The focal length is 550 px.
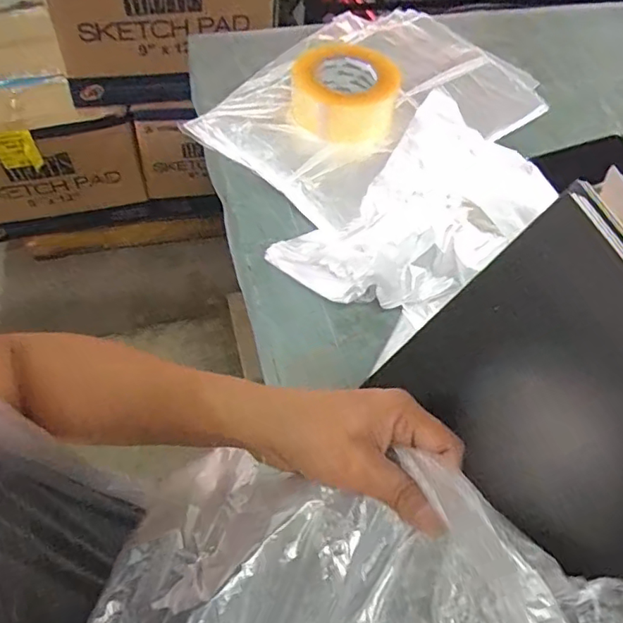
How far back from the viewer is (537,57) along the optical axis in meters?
1.050

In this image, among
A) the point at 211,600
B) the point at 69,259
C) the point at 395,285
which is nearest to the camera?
the point at 211,600

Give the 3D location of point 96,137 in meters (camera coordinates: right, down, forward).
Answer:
(-0.602, -0.485, 1.540)

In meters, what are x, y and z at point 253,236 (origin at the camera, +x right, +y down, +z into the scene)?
(-0.068, -0.088, 0.645)

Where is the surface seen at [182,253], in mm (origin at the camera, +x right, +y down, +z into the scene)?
(-447, -202, 1914)

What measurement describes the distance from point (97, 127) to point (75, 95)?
4.43 inches

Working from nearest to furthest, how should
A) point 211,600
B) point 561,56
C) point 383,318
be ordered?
point 211,600 → point 383,318 → point 561,56

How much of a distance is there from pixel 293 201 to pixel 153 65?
1.012m

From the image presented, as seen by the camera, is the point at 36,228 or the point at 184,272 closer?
the point at 36,228

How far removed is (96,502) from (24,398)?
89mm

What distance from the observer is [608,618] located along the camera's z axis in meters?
0.212

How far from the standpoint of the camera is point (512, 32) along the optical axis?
1.023 metres

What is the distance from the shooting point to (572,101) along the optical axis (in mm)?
967

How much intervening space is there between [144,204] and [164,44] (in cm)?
50.8

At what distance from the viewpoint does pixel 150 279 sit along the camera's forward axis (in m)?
1.971

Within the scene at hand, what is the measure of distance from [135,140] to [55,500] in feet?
4.668

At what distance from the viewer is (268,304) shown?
61.5cm

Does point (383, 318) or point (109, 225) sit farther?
point (109, 225)

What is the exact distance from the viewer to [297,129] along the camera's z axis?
28.64 inches

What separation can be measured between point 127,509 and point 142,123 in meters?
1.351

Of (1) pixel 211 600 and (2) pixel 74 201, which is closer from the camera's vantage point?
(1) pixel 211 600

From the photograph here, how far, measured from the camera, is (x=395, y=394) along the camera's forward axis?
309 millimetres

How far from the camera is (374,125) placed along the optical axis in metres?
0.703
